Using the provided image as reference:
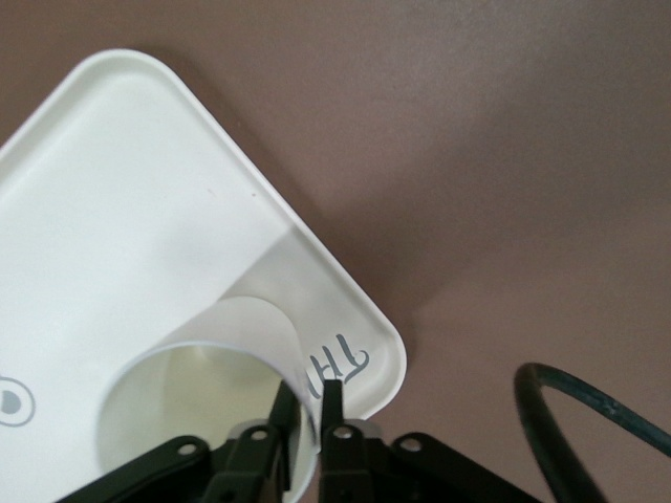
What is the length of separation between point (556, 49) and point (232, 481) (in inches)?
8.35

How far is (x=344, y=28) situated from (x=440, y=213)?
0.098m

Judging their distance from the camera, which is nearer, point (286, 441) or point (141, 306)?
point (286, 441)

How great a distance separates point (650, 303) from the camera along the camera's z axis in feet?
0.682

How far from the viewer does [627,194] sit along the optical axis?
19.7 cm

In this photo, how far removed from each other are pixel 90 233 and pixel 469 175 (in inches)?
7.70

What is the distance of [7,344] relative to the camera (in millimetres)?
228

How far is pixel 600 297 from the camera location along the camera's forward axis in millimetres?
208

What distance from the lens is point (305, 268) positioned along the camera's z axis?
0.209m

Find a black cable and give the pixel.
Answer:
(547, 436)

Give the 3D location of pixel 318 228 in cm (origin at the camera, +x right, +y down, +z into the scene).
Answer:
(-1.0, -1.2, 20.7)

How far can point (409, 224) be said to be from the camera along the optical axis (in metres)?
0.204

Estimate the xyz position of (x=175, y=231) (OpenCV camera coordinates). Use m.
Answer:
(-0.083, -0.011, 0.208)

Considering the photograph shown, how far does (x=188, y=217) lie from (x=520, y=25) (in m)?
0.182

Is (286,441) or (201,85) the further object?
(201,85)

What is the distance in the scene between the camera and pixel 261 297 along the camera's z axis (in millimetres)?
213

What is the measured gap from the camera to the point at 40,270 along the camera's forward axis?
21.6 cm

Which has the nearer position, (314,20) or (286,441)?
(286,441)
